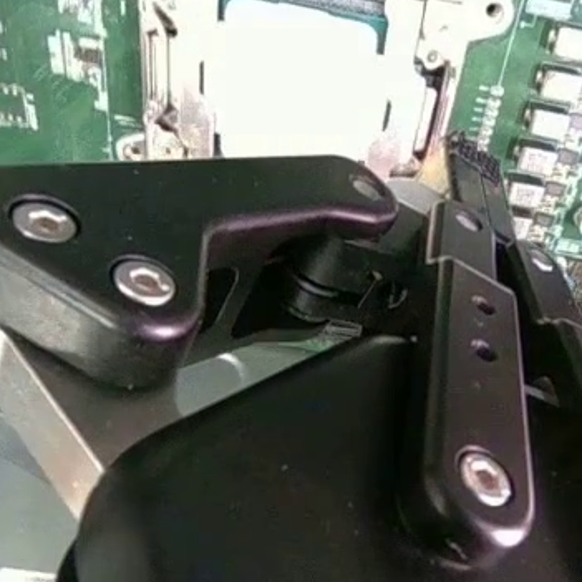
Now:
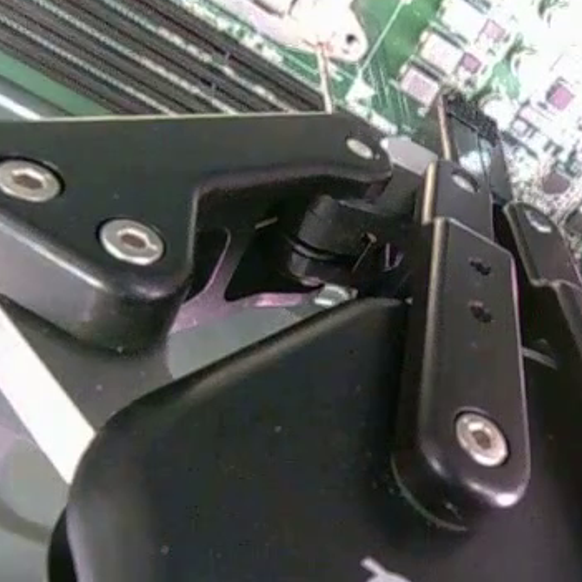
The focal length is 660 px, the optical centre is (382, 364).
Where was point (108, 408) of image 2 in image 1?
on the gripper
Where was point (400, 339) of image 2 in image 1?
moved
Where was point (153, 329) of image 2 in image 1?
on the gripper
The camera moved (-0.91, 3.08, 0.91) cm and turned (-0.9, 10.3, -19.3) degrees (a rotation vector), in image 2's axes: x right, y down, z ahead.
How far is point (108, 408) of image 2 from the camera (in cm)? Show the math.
In image 1: it moves with the camera, so can't triangulate
Depth ~ 8.0 cm
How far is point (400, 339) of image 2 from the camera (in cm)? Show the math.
In image 1: it moved, so can't triangulate
Depth ~ 9.7 cm
